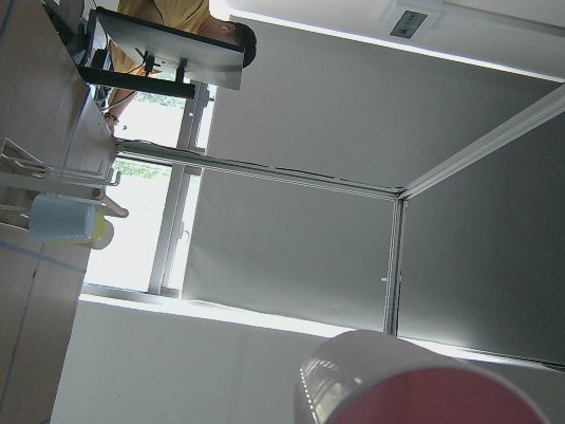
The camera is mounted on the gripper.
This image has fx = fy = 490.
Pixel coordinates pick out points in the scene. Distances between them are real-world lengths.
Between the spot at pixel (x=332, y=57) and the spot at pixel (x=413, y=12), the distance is 0.57m.
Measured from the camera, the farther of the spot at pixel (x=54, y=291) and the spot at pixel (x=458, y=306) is the spot at pixel (x=458, y=306).
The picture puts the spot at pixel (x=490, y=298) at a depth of 2.83m.
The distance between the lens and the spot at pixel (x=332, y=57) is 2.93m.
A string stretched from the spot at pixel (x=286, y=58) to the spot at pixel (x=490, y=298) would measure 1.81m.
